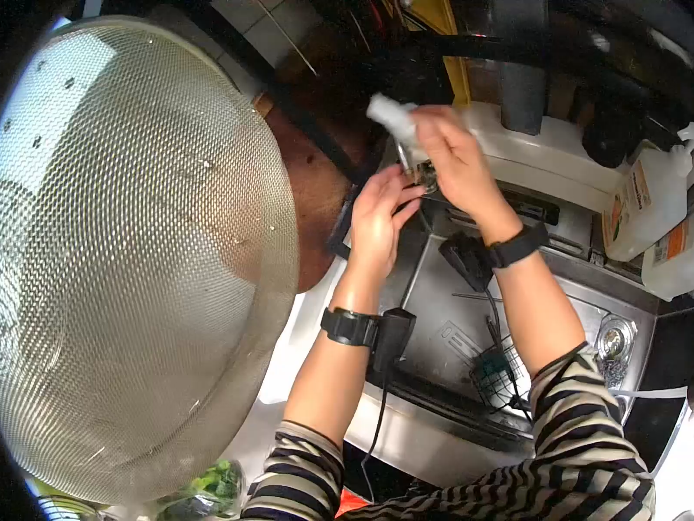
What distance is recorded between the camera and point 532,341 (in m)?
0.221

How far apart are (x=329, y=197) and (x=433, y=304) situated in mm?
381

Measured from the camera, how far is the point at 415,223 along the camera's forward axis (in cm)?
63.9

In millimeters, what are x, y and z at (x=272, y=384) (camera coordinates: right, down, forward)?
(-143, 225, 442)

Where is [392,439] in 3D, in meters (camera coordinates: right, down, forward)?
(0.069, 0.301, 0.371)

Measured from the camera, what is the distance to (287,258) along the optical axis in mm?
147

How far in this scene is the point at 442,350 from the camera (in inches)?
21.58

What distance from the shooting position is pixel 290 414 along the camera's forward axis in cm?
26.2

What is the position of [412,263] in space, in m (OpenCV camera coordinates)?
(0.157, 0.006, 0.629)

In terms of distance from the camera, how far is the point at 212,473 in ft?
0.648

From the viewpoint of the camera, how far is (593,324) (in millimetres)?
399

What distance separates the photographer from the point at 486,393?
0.447 m

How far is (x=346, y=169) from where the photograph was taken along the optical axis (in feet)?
1.232
